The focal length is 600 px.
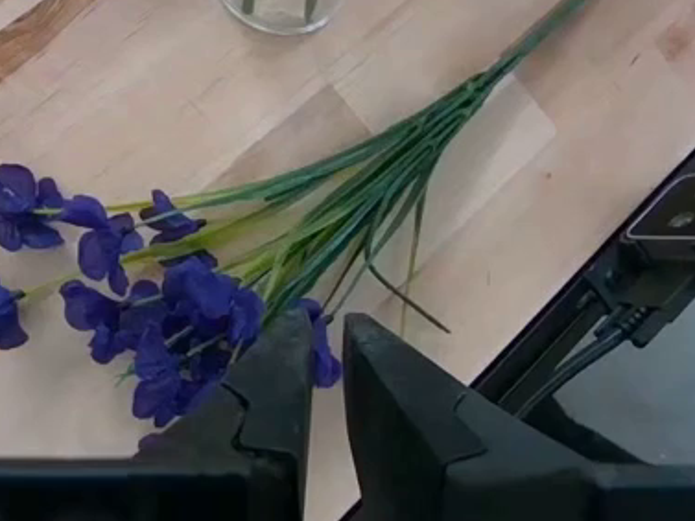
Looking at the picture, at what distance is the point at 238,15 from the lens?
0.766 ft

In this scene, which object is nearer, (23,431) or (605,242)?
(23,431)

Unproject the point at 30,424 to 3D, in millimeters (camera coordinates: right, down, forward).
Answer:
(-114, 59, 205)

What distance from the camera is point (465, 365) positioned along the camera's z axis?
258 mm

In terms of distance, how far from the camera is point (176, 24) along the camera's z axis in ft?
0.74

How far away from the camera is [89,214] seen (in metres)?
0.18

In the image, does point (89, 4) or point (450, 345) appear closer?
point (89, 4)

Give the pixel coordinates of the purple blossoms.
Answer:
[325, 367]

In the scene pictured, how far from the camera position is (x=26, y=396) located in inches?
8.07

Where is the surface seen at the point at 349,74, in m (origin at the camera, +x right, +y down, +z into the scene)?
(0.000, -0.078, 0.247)

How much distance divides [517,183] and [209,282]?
0.15 metres

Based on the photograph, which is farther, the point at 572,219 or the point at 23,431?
the point at 572,219

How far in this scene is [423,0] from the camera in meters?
0.26

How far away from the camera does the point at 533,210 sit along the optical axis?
10.69 inches

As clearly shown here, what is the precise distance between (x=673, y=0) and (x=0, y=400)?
0.34 metres

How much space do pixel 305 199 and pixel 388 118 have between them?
5.3 cm

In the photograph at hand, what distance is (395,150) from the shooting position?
0.758 feet

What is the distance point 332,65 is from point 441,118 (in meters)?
0.05
